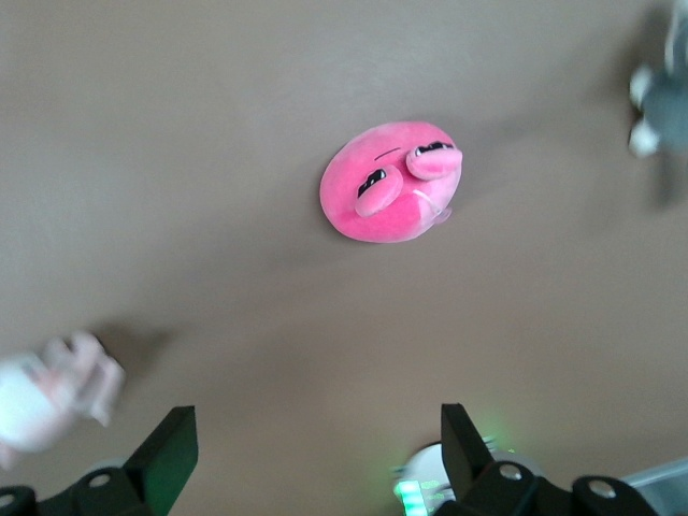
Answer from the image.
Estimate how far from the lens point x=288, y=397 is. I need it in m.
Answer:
It's roughly 0.738 m from the lens.
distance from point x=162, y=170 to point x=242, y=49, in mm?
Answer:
They're about 208 mm apart.
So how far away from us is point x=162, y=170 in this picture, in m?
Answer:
Close to 0.616 m.
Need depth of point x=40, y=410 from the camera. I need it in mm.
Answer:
Maybe 560 mm.
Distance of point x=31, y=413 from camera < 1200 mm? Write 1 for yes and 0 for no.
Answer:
1
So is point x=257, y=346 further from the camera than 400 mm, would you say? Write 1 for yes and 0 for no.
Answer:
1
